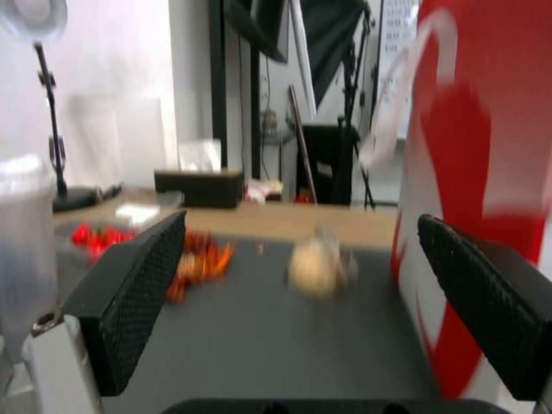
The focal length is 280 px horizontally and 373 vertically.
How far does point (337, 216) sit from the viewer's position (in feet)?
2.438

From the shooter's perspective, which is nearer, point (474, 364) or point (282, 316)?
point (474, 364)

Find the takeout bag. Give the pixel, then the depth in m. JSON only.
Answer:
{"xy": [476, 200], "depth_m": 0.199}

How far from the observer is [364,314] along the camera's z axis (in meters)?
0.376

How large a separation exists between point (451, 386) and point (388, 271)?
255 millimetres

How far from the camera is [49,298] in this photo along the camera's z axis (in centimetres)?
36.0

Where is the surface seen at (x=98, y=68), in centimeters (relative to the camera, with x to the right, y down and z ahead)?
(-54.0, -32.4, 83.9)

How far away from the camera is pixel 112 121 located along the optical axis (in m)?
0.871

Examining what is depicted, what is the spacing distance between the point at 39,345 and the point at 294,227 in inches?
23.93

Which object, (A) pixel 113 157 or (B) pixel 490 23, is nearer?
(B) pixel 490 23

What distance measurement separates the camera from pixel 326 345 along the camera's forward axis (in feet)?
1.073

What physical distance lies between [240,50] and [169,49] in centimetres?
45.3

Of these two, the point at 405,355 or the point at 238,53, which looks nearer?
the point at 405,355

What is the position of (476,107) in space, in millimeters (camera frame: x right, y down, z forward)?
(145, -56, 200)

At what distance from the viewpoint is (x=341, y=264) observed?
1.360ft

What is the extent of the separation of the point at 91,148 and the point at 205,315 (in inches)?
30.48

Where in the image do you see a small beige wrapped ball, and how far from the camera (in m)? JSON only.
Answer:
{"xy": [319, 267], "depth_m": 0.408}

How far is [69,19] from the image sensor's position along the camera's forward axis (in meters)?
0.820

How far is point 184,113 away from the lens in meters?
0.893
